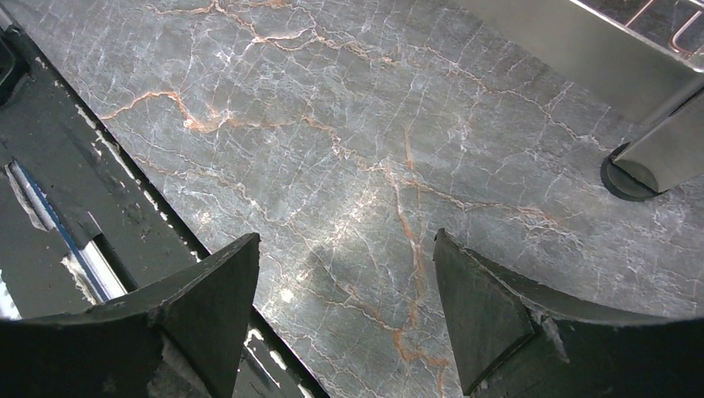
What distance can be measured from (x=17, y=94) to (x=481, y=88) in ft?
1.109

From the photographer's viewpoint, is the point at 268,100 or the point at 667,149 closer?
the point at 667,149

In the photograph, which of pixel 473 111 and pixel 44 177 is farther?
pixel 44 177

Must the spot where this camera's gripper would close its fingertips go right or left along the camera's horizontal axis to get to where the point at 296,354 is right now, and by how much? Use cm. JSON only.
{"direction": "left", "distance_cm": 2.4}

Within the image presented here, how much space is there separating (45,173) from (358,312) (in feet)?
0.788

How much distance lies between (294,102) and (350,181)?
58 mm

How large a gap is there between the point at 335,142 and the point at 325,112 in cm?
1.9

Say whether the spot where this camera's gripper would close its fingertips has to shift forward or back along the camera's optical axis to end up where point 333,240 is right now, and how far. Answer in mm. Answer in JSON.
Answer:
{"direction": "forward", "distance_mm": 28}

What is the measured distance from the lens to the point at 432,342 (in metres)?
0.155

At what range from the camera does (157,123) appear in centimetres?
22.7

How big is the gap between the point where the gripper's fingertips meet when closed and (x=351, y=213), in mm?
29

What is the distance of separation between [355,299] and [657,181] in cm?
12.8

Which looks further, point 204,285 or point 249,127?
point 249,127

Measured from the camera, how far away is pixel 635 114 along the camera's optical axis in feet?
0.335

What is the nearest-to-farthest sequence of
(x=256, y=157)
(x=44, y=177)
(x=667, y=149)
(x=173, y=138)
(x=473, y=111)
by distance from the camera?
(x=667, y=149) < (x=473, y=111) < (x=256, y=157) < (x=173, y=138) < (x=44, y=177)

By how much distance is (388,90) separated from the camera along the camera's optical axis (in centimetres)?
18.4

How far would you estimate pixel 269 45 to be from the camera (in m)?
0.213

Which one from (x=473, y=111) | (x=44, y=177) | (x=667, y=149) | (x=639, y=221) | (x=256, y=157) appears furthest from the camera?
(x=44, y=177)

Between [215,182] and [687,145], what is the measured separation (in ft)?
0.667

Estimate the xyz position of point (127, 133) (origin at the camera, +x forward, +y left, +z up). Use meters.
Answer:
(0.234, 0.146, 0.044)

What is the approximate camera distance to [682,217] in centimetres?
13.7

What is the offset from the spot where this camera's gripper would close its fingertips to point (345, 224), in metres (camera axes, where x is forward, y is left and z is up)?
(0.027, 0.001, 0.005)

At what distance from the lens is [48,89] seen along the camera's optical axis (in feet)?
0.870

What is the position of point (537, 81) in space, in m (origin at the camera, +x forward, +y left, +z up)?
(0.163, -0.086, 0.054)

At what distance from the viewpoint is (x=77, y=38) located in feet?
0.881

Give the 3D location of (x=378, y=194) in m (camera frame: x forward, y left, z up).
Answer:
(0.175, -0.014, 0.003)

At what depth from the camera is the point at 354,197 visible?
0.585 feet
